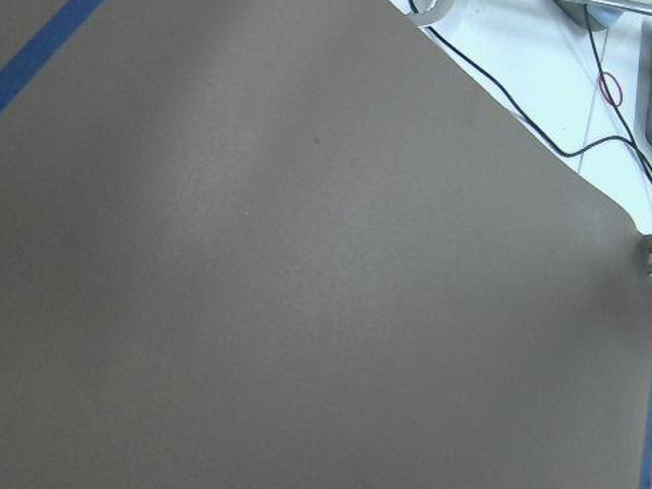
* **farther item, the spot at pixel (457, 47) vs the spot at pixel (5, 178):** The spot at pixel (457, 47)
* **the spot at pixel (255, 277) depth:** 11 inches
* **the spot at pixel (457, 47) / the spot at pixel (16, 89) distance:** 17 inches
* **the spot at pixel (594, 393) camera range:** 15 inches
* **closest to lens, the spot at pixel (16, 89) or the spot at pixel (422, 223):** The spot at pixel (16, 89)
